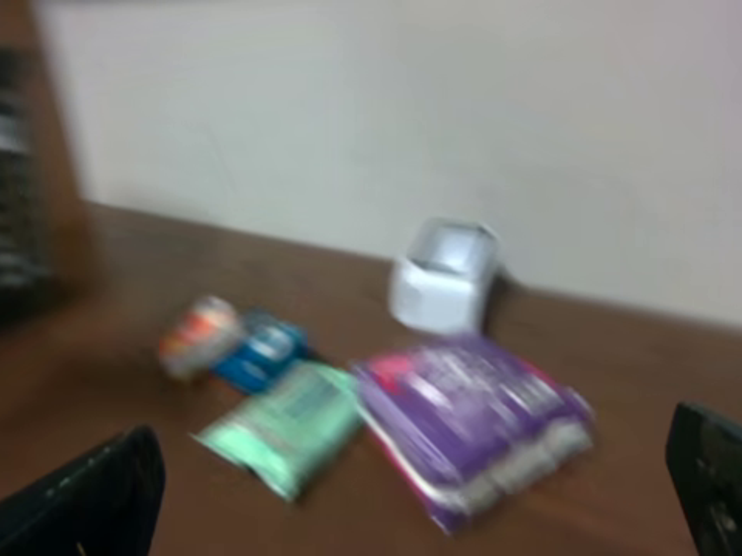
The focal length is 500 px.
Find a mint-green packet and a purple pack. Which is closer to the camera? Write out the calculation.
Mint-green packet: at (288, 430), depth ≈ 34.9 cm
Purple pack: at (476, 423), depth ≈ 31.4 cm
Depths: 31.4 < 34.9
Closer: purple pack
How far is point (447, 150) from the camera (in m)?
0.61
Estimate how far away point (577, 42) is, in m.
0.51
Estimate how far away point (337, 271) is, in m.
0.67
